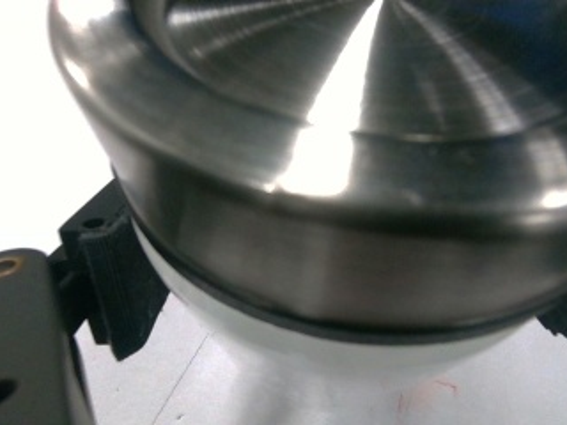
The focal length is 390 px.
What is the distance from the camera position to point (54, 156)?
9.32 inches

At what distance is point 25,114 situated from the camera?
0.837 ft

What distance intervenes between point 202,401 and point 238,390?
0.050ft

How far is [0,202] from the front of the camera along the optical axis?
221mm

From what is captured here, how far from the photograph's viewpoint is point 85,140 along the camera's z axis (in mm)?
242

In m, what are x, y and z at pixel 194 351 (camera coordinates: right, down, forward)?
(-0.040, 0.062, 0.175)

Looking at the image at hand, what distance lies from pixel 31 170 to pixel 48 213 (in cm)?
3.5

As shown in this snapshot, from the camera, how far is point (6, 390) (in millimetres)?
52

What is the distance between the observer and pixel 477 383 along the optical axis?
0.161 m

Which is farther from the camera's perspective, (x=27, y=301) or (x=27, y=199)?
(x=27, y=199)

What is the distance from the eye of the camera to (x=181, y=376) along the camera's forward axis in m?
0.170

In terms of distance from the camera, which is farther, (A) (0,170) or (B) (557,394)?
(A) (0,170)

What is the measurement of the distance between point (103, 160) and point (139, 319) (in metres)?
0.175

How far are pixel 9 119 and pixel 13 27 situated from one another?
0.099 meters

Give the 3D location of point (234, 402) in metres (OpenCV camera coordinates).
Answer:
(-0.020, 0.080, 0.163)

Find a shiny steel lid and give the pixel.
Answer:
(362, 124)

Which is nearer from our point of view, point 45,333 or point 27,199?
point 45,333

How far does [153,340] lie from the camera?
17.8cm
